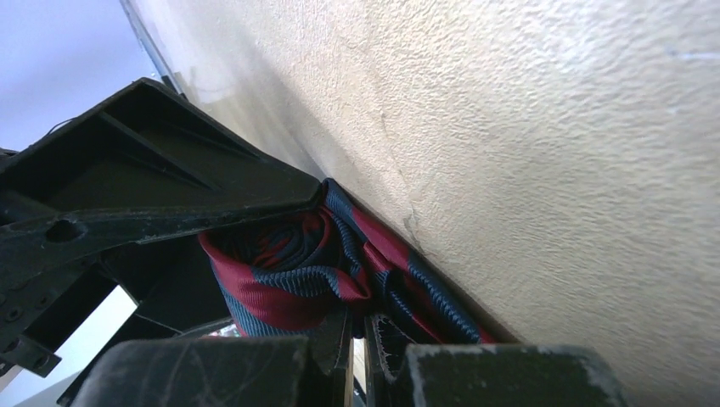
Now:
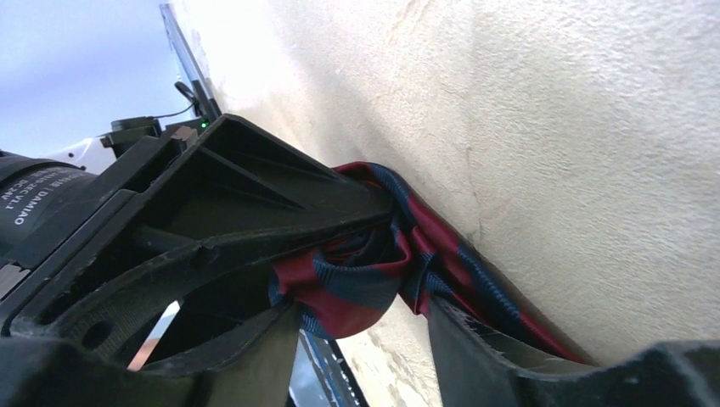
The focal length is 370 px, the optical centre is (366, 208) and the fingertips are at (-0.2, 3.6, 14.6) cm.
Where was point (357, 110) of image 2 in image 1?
[282, 86]
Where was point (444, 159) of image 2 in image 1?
[364, 133]
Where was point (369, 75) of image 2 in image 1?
[281, 42]
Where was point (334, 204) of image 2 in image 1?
[245, 186]
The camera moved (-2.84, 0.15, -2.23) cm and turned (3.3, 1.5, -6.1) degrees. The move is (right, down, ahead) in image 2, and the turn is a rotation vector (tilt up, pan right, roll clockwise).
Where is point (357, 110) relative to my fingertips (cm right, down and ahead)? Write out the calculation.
Match in image 1: (282, 86)
Lens distortion: small
Without the rotation = (282, 86) rotated by (-3.3, -1.5, 6.1) degrees = (286, 100)
Shift in x = 286 - 357 = -71 px
Pixels from centre = 286 - 366 = -80 px
Depth = (focal length * move right - pixels from centre * move ahead) / shift = (370 * (-2.84) - (-80) * (-2.23)) / (-71) = (-1050.8 - 178.4) / (-71) = -1229.2 / (-71) = 17.3 cm
Right of the camera = (x - centre x) * depth / focal length = (357 - 366) * 17.3 / 370 = -0.4 cm
Down from the camera = (y - centre y) * depth / focal length = (110 - 208) * 17.3 / 370 = -4.6 cm
Offset = (right, down, depth) - fingertips = (-0.4, -4.6, 17.3) - (-0.2, 3.6, 14.6) = (-0.2, -8.2, 2.7) cm
Is that point where the fingertips would close? no
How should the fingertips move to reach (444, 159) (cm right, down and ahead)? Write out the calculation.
Match in image 1: (364, 133)
Lens distortion: small
Without the rotation = (364, 133) rotated by (-3.3, -1.5, 6.1) degrees = (361, 155)
Shift in x = 361 - 444 = -83 px
Pixels from centre = 361 - 366 = -5 px
Depth = (focal length * move right - pixels from centre * move ahead) / shift = (370 * (-2.84) - (-5) * (-2.23)) / (-83) = (-1050.8 - 11.15) / (-83) = -1061.95 / (-83) = 12.8 cm
Right of the camera = (x - centre x) * depth / focal length = (444 - 366) * 12.8 / 370 = 2.7 cm
Down from the camera = (y - centre y) * depth / focal length = (159 - 208) * 12.8 / 370 = -1.7 cm
Offset = (right, down, depth) - fingertips = (2.7, -1.7, 12.8) - (-0.2, 3.6, 14.6) = (2.9, -5.3, -1.8) cm
Is that point where the fingertips would close? no
